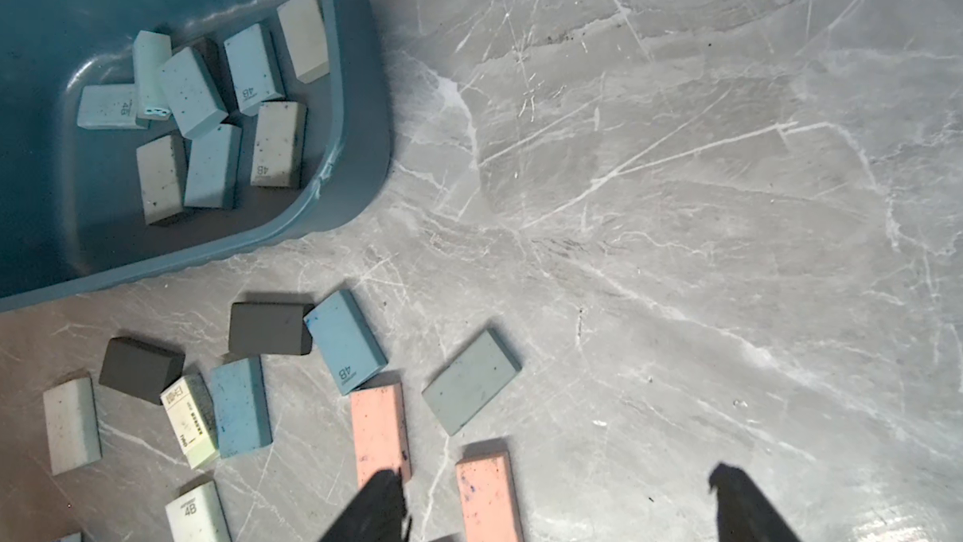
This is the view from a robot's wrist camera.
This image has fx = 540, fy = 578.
Is the storage box at (20, 274) on the gripper's right or left side? Tell me briefly.
Answer: I'm going with left.
Guess how far the storage box at (20, 274) is from the lens. I need it in centimeters. Tell me briefly.
Answer: Maybe 29.7 cm.
